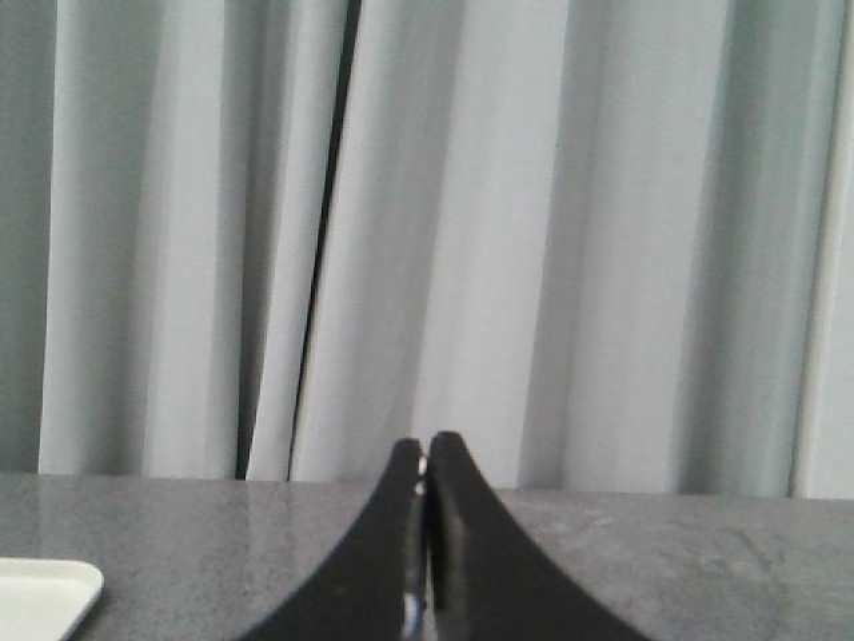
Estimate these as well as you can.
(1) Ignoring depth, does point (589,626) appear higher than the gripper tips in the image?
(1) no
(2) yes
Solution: (1) no
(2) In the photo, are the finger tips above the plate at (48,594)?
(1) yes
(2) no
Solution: (1) yes
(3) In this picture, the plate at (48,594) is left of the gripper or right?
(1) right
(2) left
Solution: (2) left
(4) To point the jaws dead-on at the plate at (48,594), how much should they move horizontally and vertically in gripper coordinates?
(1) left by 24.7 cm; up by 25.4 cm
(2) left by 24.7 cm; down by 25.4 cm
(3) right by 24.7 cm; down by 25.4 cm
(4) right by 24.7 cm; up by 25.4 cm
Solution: (2) left by 24.7 cm; down by 25.4 cm
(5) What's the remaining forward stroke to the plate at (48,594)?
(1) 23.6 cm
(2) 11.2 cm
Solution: (1) 23.6 cm
